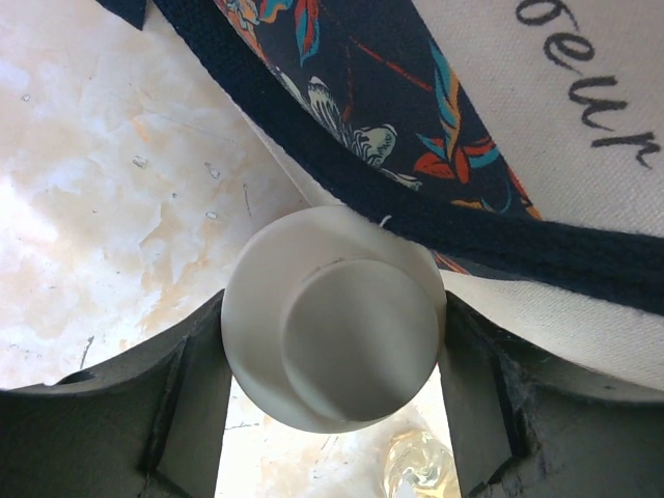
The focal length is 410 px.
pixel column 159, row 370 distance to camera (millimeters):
80
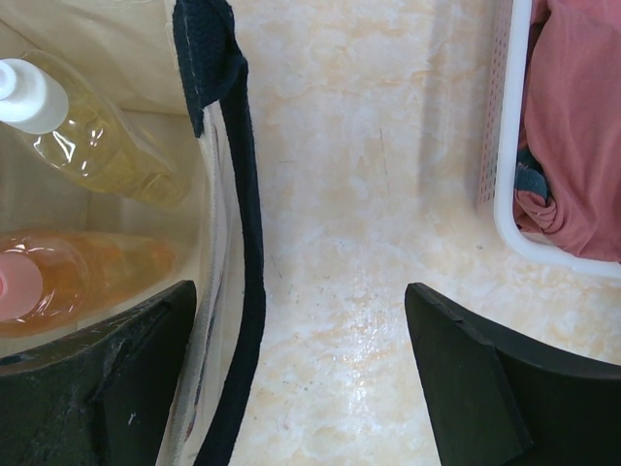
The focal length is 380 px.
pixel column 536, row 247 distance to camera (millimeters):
275
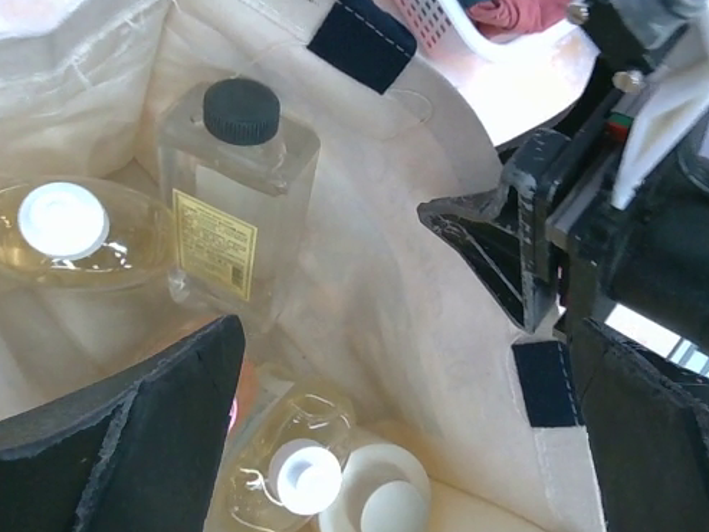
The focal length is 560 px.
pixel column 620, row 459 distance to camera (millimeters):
111
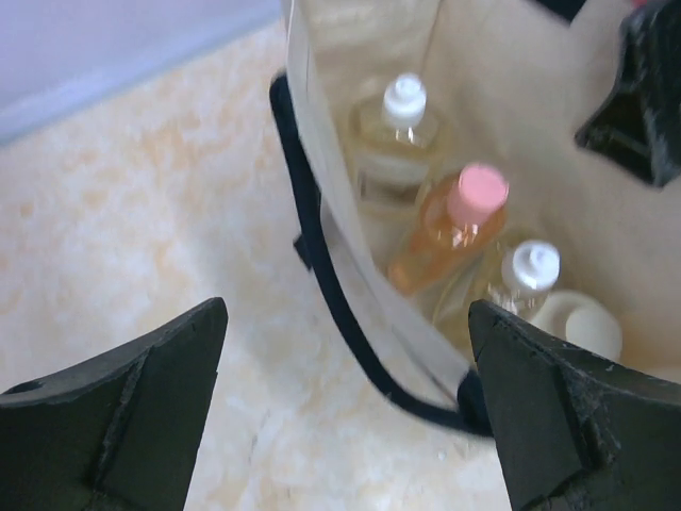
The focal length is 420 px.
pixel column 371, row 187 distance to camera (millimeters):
384
